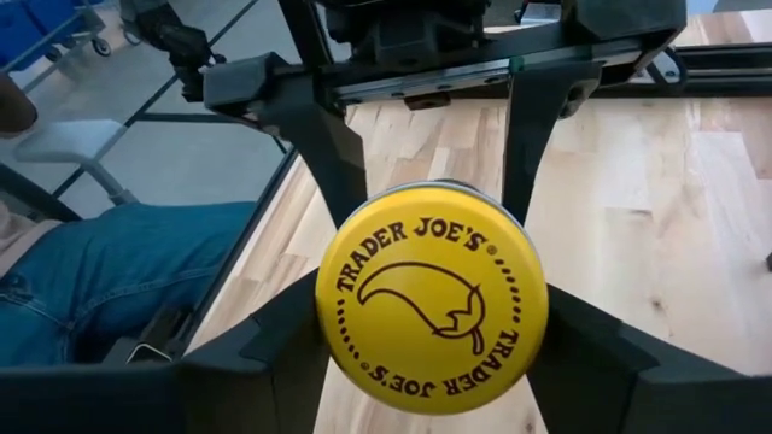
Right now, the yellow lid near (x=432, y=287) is 1.3 inches from the gripper tips.
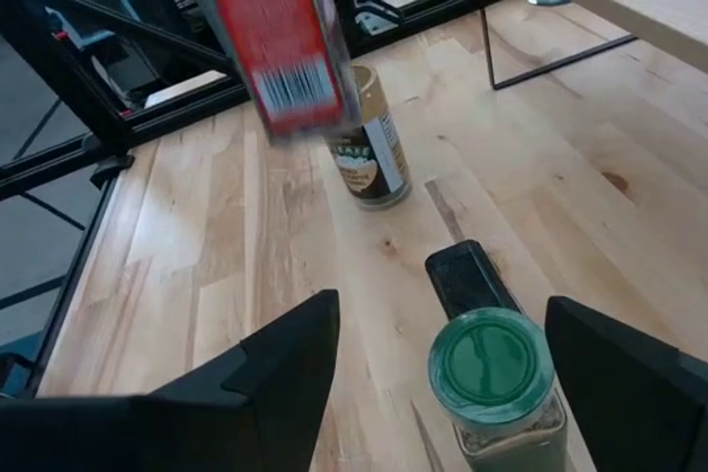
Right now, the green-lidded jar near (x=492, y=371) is 2.1 inches from the gripper tips.
